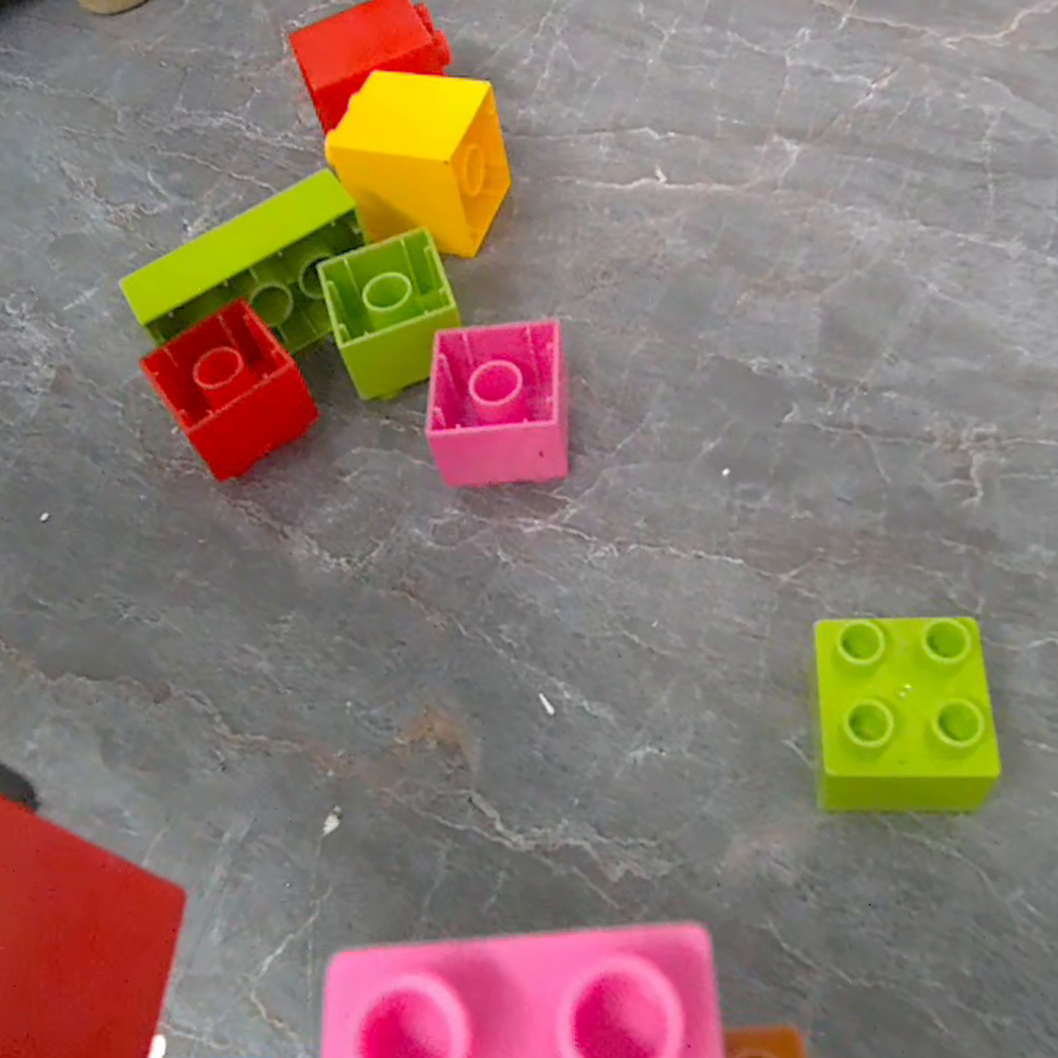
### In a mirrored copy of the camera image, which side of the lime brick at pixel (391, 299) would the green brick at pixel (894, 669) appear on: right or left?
left

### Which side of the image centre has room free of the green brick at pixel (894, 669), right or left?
left

